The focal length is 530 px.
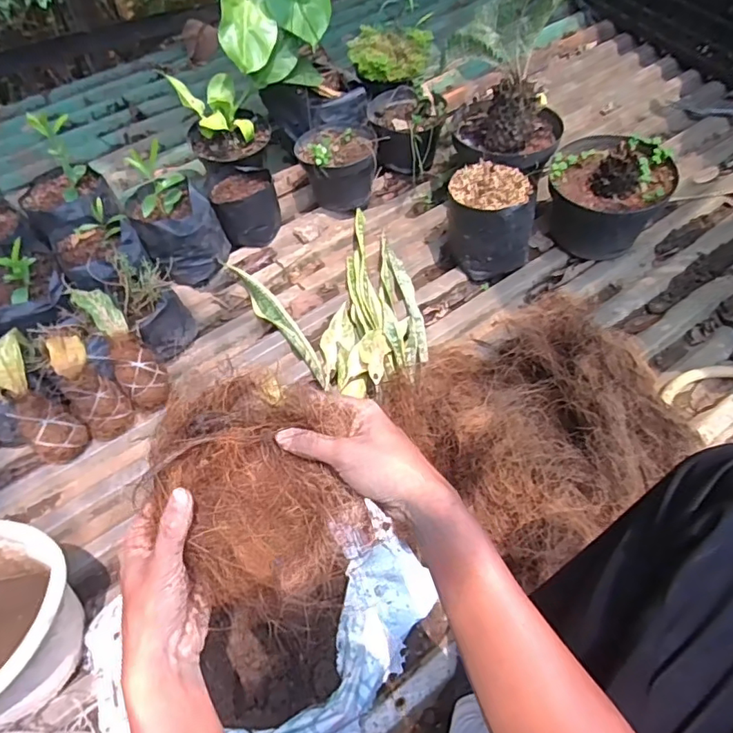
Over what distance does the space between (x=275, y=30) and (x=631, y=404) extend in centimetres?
92.5

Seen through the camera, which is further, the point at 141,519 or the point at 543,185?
the point at 543,185

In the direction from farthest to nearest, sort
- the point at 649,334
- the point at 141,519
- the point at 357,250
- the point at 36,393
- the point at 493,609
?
the point at 357,250 > the point at 649,334 > the point at 36,393 > the point at 141,519 > the point at 493,609

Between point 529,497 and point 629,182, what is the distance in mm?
627

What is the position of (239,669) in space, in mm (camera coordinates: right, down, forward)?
(-156, 372, 647)

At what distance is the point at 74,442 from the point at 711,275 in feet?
3.866

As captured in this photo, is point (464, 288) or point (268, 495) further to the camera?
point (464, 288)

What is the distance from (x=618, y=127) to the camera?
4.202 ft

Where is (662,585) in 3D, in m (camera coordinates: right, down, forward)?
(0.200, 0.148, 0.356)

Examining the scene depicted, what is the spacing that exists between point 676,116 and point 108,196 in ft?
4.311

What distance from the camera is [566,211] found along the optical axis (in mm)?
1011

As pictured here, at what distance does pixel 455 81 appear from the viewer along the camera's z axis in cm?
144.5

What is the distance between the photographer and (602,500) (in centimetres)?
64.1

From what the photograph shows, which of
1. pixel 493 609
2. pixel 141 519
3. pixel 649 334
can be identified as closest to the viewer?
pixel 493 609

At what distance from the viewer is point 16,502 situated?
32.53 inches

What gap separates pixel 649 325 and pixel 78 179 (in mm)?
1103

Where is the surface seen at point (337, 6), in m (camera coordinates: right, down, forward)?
(-0.098, -1.207, 1.766)

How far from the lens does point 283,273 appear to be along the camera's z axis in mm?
1077

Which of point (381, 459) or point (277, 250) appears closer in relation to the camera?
point (381, 459)

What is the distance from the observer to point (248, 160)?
3.532 ft

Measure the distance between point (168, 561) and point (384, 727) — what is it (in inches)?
16.90

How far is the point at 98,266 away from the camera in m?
0.913

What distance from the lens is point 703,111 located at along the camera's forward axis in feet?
4.233
